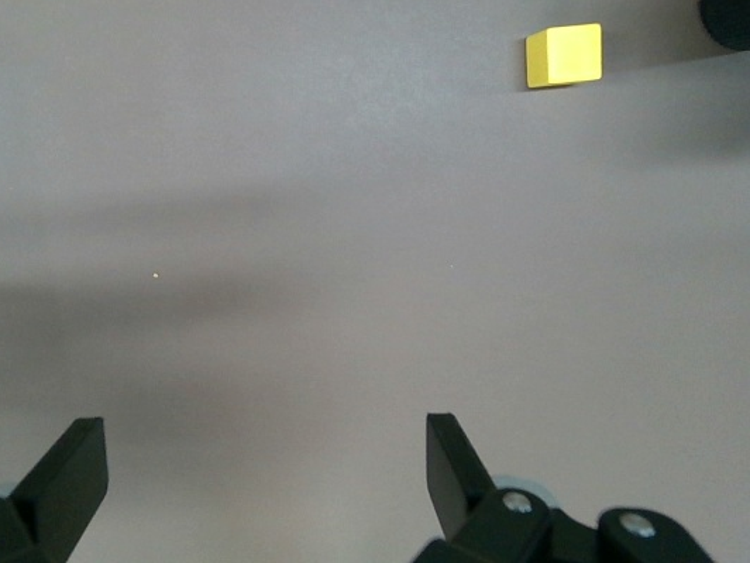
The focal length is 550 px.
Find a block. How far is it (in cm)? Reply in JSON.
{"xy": [563, 55], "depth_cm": 49.3}
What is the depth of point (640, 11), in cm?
53.4
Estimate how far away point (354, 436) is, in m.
0.609
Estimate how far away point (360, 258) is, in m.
0.575
